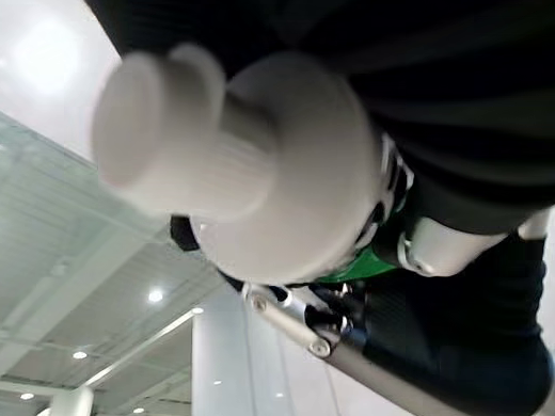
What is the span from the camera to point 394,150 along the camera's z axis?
0.293 ft

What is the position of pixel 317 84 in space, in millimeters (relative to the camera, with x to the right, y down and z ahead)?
(9, -28, 77)

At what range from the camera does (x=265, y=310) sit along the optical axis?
0.176m

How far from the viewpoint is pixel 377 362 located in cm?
16.0

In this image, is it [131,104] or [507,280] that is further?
[507,280]

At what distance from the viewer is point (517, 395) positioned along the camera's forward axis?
0.495 ft

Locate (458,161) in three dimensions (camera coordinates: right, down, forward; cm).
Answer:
(3.7, -1.0, 6.9)

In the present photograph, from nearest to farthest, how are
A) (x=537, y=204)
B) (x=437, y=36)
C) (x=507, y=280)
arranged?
(x=437, y=36)
(x=537, y=204)
(x=507, y=280)

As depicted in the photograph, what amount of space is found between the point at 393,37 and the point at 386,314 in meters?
0.140

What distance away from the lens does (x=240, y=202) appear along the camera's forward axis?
9.0 cm

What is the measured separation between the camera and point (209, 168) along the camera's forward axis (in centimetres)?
7.0

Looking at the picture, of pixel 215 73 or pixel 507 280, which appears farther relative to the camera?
pixel 507 280

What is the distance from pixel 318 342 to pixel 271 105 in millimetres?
122

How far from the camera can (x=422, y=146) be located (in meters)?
0.073

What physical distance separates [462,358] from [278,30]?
0.162 meters

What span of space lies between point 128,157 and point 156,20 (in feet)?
0.096

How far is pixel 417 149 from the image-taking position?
0.246 ft

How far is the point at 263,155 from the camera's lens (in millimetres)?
87

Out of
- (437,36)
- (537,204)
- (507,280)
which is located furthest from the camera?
(507,280)

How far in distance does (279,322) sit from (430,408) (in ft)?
0.273

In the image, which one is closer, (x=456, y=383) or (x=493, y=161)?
(x=493, y=161)

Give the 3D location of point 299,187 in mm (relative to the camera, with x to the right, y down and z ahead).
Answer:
(6, -5, 87)
